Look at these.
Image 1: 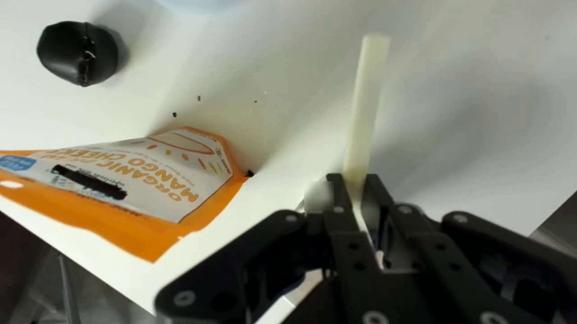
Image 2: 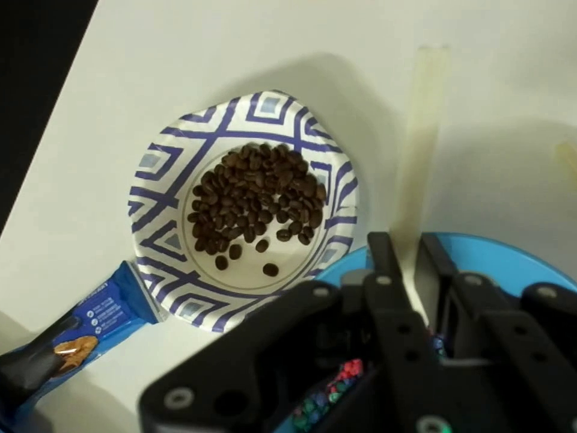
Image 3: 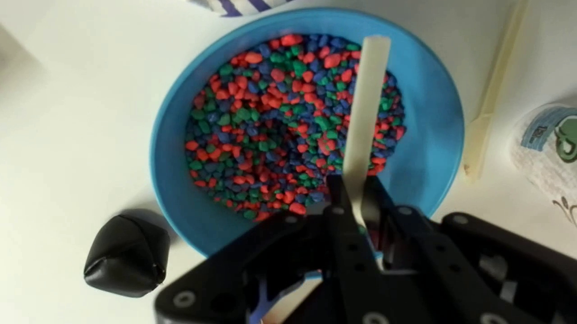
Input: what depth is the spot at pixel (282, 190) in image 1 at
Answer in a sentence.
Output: It's 33.5cm away.
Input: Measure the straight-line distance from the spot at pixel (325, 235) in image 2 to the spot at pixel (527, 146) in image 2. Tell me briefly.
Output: About 13.6cm apart.
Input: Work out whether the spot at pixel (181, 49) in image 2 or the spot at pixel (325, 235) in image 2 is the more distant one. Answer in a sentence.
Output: That's the spot at pixel (181, 49) in image 2.
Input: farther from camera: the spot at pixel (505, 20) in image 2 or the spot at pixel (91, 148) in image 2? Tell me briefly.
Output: Probably the spot at pixel (91, 148) in image 2.
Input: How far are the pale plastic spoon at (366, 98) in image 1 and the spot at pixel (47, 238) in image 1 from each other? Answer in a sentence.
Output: They're about 44.1cm apart.
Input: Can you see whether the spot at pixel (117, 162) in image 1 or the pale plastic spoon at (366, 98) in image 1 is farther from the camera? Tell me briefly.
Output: The spot at pixel (117, 162) in image 1, I'd say.
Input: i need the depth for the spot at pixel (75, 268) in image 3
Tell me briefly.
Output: 28.9cm from the camera.
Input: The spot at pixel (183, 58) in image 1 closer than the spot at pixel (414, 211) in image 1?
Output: No
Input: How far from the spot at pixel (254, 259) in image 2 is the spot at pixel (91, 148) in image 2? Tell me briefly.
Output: Around 16.4cm, point to point.
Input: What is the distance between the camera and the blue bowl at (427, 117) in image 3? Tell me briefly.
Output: Estimated at 19.8cm.
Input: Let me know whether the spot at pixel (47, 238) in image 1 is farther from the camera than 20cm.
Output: Yes
